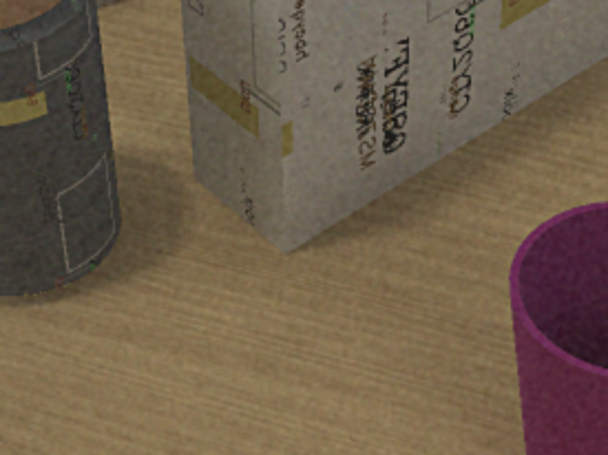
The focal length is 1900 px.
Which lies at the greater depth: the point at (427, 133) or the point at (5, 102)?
the point at (427, 133)
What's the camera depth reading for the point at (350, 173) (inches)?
approx. 29.0 inches
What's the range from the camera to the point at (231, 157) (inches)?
approx. 28.9 inches
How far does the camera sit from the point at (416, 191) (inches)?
approx. 30.0 inches
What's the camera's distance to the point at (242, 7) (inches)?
approx. 26.4 inches
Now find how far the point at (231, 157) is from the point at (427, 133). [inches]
approx. 3.2 inches
